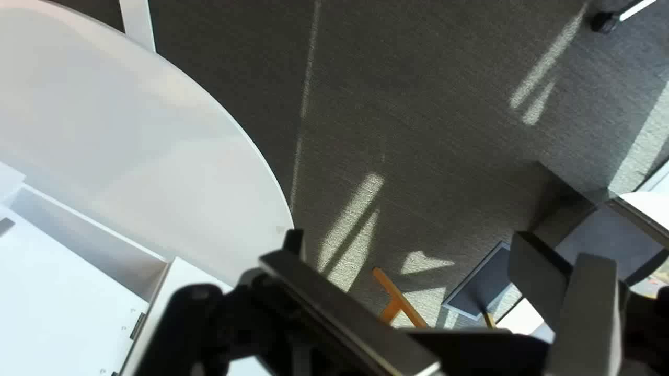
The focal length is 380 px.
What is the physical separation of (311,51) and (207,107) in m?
0.840

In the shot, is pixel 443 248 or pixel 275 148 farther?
pixel 443 248

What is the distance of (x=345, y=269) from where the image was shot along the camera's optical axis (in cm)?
183.4

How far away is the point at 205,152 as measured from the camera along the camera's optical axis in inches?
23.38

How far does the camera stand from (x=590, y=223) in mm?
1745

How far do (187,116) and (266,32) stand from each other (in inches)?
32.43

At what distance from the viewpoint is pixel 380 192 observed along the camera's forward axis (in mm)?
1621

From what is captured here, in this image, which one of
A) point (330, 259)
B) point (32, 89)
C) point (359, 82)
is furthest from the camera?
point (330, 259)

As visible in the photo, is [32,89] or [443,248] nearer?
[32,89]

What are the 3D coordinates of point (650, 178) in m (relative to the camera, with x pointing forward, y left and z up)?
(1.657, -1.354, 0.048)

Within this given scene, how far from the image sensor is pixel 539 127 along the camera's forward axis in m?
1.505

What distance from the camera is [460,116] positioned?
1.464 meters

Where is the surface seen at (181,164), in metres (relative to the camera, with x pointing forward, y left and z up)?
(0.603, 0.243, 0.040)

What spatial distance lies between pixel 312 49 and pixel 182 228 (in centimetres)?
86.6

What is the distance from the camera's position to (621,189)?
5.505 feet

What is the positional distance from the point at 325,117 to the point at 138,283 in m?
0.941

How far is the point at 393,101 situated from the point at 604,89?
79.6cm

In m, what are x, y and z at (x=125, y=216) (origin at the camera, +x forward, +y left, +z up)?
(0.646, 0.355, -0.045)

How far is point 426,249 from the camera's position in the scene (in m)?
1.798

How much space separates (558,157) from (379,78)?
83.5 centimetres

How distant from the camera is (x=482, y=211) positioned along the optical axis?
1698mm

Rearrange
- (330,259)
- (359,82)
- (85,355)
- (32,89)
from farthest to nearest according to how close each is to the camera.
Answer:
(330,259), (359,82), (32,89), (85,355)

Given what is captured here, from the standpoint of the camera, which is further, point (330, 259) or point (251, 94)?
point (330, 259)
